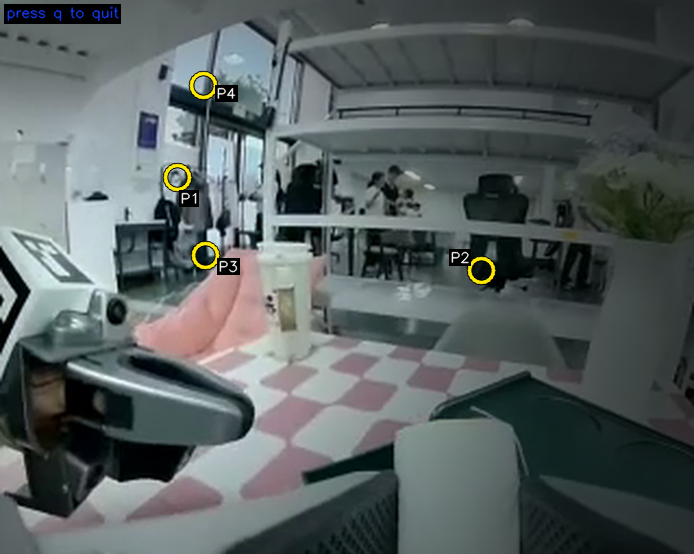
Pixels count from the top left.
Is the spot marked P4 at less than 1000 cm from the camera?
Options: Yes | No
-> Yes
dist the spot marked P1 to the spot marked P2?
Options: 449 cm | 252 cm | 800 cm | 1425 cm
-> 449 cm
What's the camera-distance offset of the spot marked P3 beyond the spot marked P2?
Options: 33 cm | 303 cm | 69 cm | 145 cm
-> 303 cm
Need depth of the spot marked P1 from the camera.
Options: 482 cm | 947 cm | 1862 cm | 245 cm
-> 482 cm
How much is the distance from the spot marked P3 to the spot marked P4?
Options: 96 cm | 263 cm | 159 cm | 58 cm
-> 263 cm
